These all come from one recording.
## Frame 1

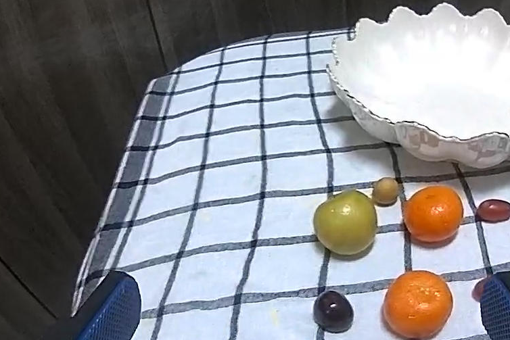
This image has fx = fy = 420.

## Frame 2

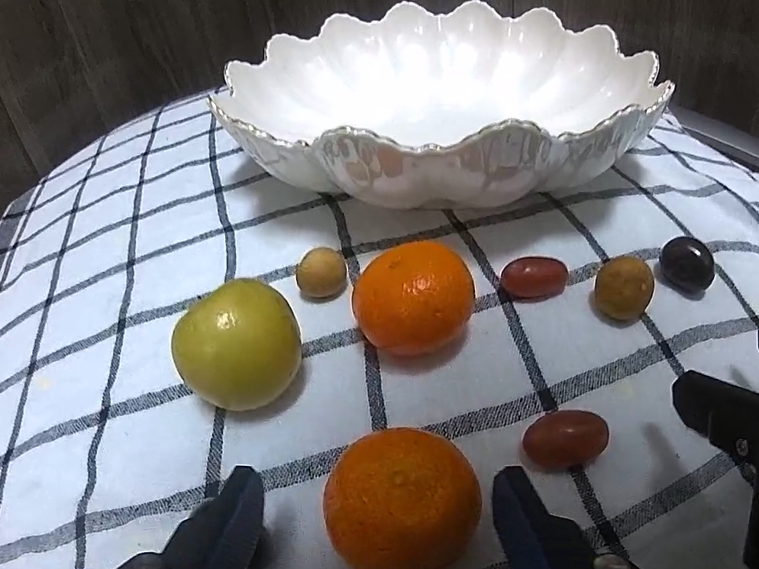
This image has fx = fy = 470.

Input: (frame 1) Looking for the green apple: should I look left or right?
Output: right
